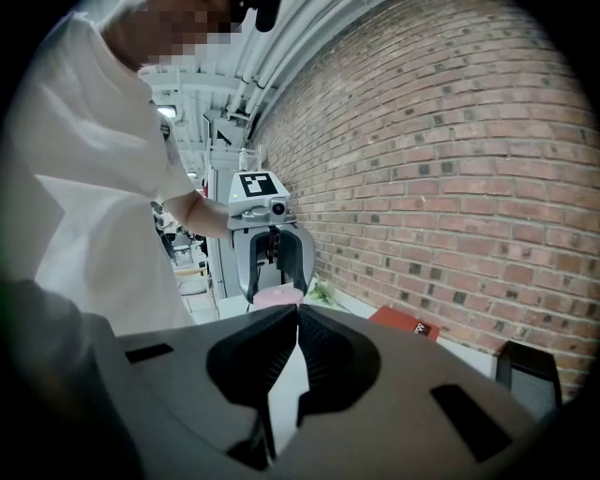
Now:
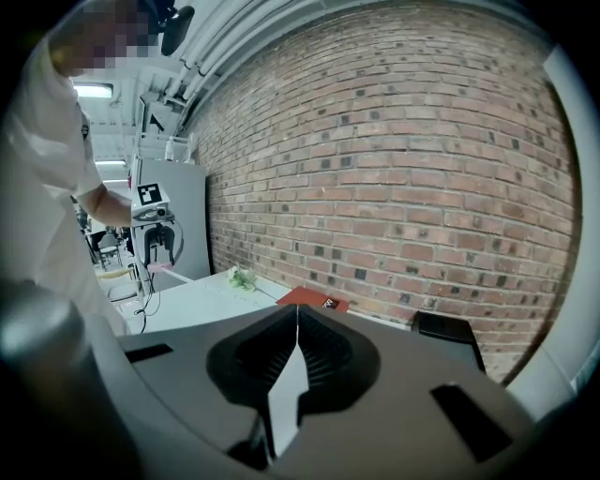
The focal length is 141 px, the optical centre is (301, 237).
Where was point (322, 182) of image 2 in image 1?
[422, 190]
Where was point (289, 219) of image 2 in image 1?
[379, 231]
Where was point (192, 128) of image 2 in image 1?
[258, 141]
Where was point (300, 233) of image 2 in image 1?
[393, 248]
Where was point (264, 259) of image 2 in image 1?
[345, 272]
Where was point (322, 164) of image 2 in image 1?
[419, 170]
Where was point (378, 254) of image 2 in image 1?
[481, 276]
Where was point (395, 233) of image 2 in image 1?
[500, 253]
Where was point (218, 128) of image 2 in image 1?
[288, 138]
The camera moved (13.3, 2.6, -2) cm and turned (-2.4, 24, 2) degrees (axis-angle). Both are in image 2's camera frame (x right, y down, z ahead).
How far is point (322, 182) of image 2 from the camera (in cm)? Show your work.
Match in image 1: (422, 190)
Lens distortion: too large to triangulate
Depth by eye ≈ 53.5 cm
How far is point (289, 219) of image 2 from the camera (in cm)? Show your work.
Match in image 1: (379, 231)
Lens distortion: too large to triangulate
Depth by eye ≈ 65.2 cm
